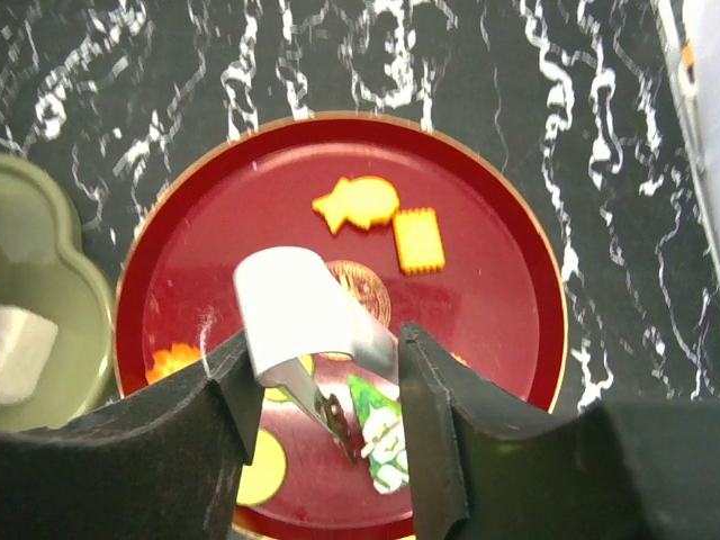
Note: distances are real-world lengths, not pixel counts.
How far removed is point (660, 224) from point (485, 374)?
7.46 inches

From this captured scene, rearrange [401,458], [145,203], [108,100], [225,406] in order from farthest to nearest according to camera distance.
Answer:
1. [108,100]
2. [145,203]
3. [401,458]
4. [225,406]

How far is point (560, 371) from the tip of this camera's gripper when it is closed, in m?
0.219

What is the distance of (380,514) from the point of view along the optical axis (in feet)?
0.986

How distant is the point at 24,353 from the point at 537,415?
1.115 feet

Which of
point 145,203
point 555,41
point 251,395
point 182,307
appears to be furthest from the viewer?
point 555,41

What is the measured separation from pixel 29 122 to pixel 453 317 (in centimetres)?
38.4

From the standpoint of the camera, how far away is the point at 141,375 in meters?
0.322

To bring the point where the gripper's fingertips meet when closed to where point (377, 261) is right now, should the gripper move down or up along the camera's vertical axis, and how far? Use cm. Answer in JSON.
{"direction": "up", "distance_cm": 2.5}

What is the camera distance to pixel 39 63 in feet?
1.409

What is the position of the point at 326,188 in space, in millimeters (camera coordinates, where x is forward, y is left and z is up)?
(384, 26, 64)

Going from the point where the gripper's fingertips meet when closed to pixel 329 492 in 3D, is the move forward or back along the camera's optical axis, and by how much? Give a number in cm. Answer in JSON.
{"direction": "forward", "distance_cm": 15.6}

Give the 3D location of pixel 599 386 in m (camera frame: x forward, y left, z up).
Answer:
(0.335, -0.165, -0.080)

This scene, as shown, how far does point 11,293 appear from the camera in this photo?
34.7 centimetres

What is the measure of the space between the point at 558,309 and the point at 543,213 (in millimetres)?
89

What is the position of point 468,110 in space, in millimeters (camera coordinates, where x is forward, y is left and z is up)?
(417, -93, 136)

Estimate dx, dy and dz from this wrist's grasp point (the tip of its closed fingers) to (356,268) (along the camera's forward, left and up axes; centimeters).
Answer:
(20.9, -0.6, 2.0)

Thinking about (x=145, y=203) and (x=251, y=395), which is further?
(x=145, y=203)

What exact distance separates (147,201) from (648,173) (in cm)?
40.2

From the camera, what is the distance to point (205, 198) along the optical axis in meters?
0.377

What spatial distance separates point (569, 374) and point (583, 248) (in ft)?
0.323

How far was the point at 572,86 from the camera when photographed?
0.428 metres

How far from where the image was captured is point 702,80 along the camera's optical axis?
17.26 inches

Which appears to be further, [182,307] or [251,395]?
[182,307]

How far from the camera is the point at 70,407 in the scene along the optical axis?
1.034 ft

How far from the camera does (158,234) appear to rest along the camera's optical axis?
35.4 cm

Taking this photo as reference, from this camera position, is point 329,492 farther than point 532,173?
No
